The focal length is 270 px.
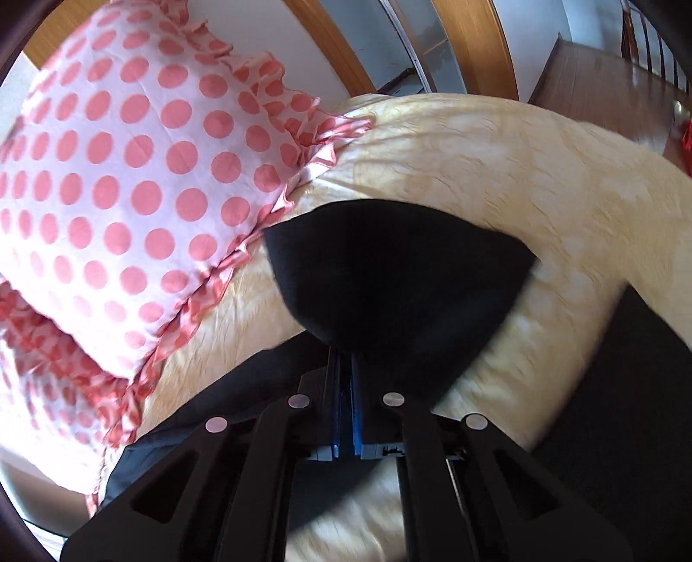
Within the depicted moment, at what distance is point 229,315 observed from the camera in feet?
0.68

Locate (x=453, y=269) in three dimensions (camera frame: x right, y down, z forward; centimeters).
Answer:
(5.4, -0.6, 12.6)

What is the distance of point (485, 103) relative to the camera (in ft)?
0.58

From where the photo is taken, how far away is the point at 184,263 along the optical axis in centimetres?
20.9

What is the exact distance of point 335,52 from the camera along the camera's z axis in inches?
13.82

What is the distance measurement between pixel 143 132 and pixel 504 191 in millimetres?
270

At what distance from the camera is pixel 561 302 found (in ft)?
0.31

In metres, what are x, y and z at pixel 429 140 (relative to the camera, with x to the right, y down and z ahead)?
(0.069, -0.115, 0.188)

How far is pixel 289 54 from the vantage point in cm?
30.5

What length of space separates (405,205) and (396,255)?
4.0cm

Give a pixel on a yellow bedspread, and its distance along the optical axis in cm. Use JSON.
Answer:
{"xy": [498, 173], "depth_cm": 14.2}

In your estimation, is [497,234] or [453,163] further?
[453,163]

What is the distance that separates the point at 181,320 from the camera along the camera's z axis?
24.0 centimetres

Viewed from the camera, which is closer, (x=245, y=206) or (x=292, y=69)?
(x=245, y=206)

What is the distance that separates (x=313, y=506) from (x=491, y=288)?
0.14 m

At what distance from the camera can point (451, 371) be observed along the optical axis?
4.18 inches

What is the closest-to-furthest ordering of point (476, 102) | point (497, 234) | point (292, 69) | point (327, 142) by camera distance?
point (497, 234) < point (476, 102) < point (327, 142) < point (292, 69)

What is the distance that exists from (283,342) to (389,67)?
8.860 feet
